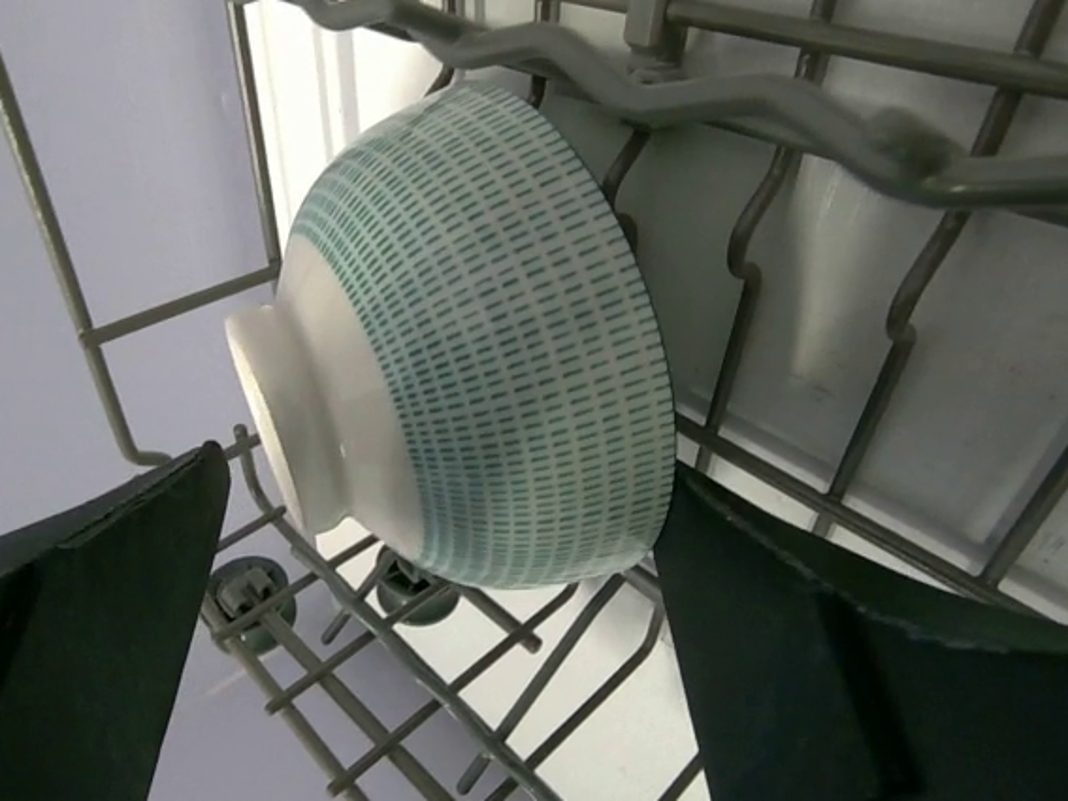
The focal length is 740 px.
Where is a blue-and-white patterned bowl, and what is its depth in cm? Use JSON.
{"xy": [454, 374], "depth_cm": 10.9}
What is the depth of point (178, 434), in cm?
32.4
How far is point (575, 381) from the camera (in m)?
0.108
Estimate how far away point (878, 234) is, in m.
0.126
